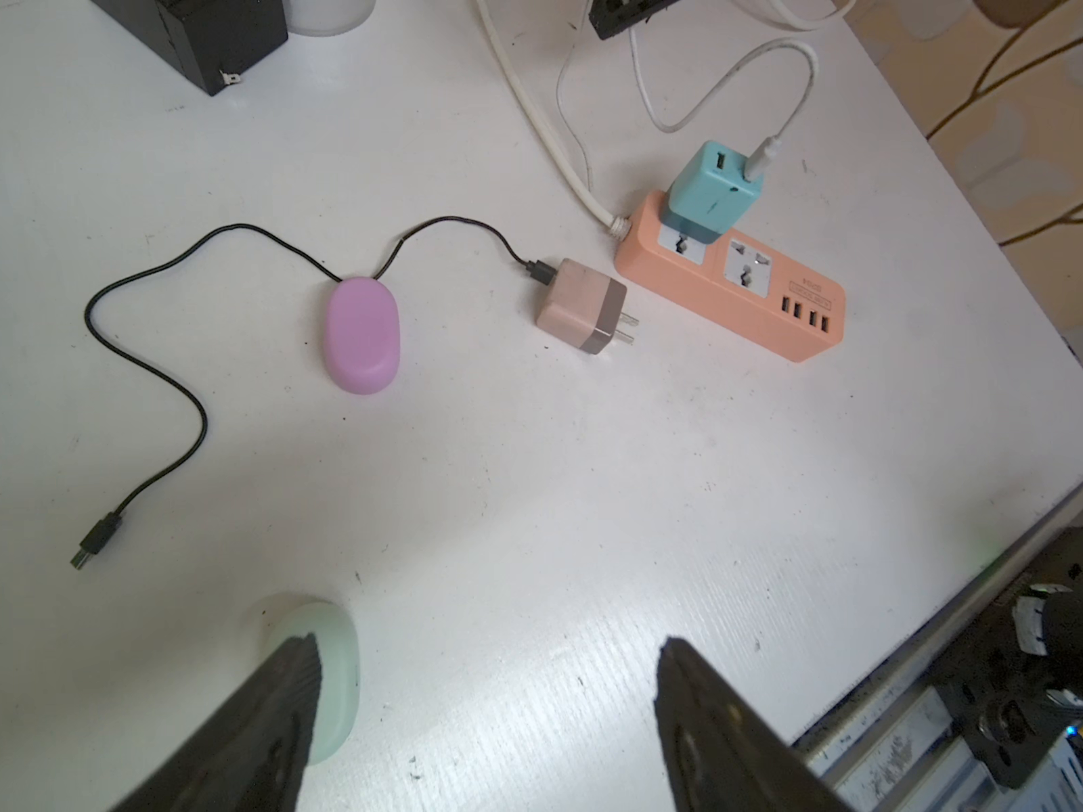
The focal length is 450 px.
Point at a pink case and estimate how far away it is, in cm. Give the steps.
Location: (361, 342)
Endpoints: (361, 277), (361, 394)
Apparent size = 394 - 277 = 117 px
True size: about 5.9 cm
Distance = focal length * true size / apparent size = 450 * 5.9 / 117 = 22.7 cm
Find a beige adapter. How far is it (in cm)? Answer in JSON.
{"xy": [581, 305], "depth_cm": 27.3}
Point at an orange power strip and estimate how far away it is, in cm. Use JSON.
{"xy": [747, 302], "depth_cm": 29.6}
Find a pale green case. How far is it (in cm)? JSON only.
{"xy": [336, 675], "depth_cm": 21.7}
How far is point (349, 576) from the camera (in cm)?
23.0
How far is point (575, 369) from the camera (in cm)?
28.9
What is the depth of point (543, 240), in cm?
31.0
